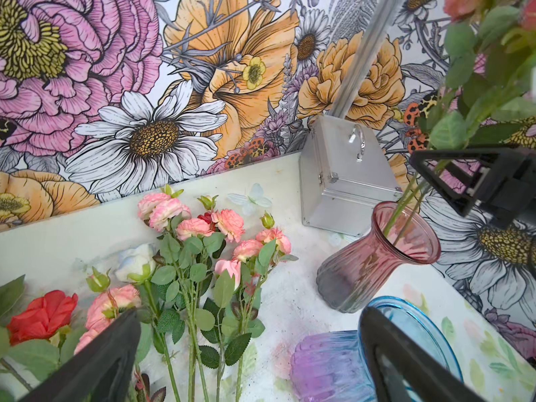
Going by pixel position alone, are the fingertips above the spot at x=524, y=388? yes
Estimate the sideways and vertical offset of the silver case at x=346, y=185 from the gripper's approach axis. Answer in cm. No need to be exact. 19 right, then 11 down
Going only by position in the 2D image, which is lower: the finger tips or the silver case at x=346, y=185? the finger tips
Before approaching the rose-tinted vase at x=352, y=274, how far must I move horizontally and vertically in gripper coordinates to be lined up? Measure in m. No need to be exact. 0.17 right, then 0.20 down
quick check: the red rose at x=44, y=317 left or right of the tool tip left
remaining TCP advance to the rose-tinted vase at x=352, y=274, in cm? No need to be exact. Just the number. 23
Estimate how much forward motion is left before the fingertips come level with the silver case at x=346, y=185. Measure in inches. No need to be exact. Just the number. 14
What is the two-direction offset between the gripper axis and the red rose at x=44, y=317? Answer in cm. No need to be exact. 29 left, then 20 down
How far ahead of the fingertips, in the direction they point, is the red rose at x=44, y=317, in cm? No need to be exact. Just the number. 15
